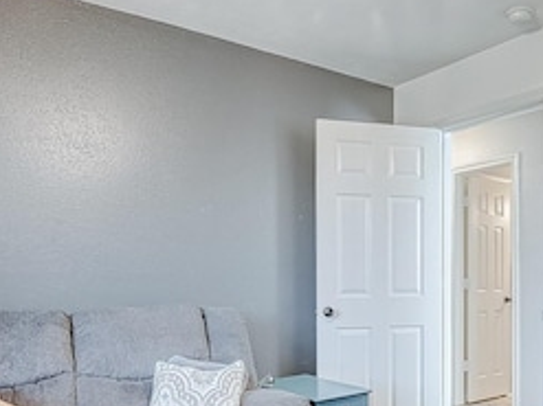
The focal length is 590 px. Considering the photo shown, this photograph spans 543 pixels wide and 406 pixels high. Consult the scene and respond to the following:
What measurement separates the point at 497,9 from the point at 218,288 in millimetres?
2096

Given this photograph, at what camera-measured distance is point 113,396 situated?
101 inches

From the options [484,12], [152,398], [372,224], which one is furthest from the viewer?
[372,224]

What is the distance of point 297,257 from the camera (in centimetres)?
370

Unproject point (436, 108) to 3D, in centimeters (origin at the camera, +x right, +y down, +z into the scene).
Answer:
(110, -61, 389)

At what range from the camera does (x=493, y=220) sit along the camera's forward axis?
5.47 m

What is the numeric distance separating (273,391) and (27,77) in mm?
1850

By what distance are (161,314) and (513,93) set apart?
88.6 inches

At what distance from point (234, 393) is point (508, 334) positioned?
3874 millimetres

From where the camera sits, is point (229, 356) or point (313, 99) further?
point (313, 99)

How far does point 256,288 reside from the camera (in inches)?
140

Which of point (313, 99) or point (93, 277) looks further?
point (313, 99)

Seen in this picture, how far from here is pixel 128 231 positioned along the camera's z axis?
128 inches

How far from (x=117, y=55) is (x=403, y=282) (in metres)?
2.00

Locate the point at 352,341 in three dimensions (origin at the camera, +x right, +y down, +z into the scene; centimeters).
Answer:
(50, 85, 348)

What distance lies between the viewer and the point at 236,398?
2455mm

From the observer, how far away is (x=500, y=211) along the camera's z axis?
5.56 meters

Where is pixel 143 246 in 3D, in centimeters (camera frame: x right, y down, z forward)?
(-63, 25, 327)

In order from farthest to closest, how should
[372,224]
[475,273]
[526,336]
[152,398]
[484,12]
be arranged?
[475,273] → [526,336] → [372,224] → [484,12] → [152,398]

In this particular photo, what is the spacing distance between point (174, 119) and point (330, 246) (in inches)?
43.5

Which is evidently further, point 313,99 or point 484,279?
point 484,279

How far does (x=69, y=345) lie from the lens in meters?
2.67

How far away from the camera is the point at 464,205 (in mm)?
5265
